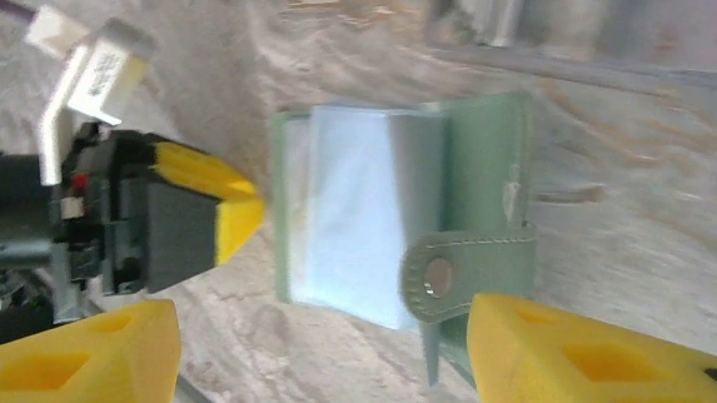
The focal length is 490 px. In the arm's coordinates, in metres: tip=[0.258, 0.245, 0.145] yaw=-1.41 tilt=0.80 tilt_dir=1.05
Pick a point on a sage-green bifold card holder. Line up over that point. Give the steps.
Sage-green bifold card holder: at (401, 202)
Going straight down, the gripper lands at: (454, 259)
Offset right in the image: about -0.045 m
Offset up in the image: about 0.009 m
Image right, in the arm's axes = (cos(yaw), sin(yaw)) = (cos(-1.41), sin(-1.41)) = (0.160, -0.987)
Image up, in the arm's axes = (-sin(yaw), cos(yaw)) = (0.987, 0.160)
Move = offset right * image right + offset up * image up = -0.045 * (0.160, -0.987) + 0.009 * (0.987, 0.160) = (0.002, 0.046) m
Goal = tip + move = (0.258, 0.245) + (0.002, 0.046) = (0.260, 0.291) m
Length of the move = sqrt(0.002^2 + 0.046^2) = 0.046 m
Lined up before the move (within 0.02 m)? 0.046 >= 0.02, so no
